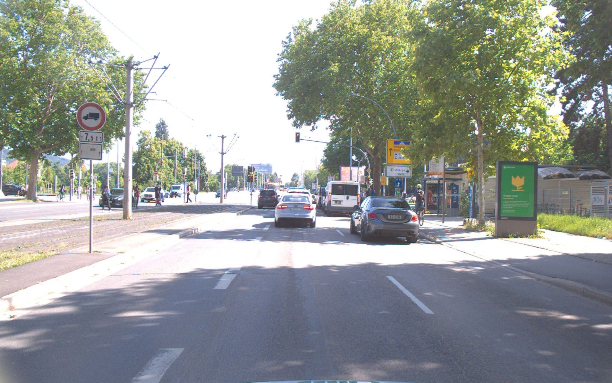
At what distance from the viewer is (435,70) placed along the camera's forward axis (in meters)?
20.2

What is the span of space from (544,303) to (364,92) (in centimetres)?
3651

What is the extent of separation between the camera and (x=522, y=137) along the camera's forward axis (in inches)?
815

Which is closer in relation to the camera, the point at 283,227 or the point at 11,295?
the point at 11,295

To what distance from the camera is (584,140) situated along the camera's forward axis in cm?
3531

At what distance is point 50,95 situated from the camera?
154 feet

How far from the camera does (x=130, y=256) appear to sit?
11.8 metres

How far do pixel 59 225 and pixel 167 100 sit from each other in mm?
7825

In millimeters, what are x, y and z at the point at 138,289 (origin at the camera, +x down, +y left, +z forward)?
(1464, 2630, 8150)

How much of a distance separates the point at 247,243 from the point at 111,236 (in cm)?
505

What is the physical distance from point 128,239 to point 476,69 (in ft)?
42.8

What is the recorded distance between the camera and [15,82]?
45674 mm

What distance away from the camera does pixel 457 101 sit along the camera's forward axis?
764 inches

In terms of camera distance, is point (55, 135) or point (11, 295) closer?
point (11, 295)

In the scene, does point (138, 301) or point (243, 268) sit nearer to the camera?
point (138, 301)

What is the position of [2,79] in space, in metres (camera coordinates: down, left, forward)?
(-8.96, 25.46, 43.60)

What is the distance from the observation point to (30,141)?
1752 inches

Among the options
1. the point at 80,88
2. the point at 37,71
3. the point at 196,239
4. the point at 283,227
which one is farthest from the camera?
the point at 80,88

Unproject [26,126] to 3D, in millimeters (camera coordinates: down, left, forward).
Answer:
(-5296, 23765, 44285)

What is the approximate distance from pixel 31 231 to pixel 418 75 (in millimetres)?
16686

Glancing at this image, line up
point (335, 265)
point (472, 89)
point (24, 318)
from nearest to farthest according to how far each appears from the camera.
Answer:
point (24, 318)
point (335, 265)
point (472, 89)

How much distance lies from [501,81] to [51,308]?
20.0 meters

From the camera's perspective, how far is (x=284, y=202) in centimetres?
2202
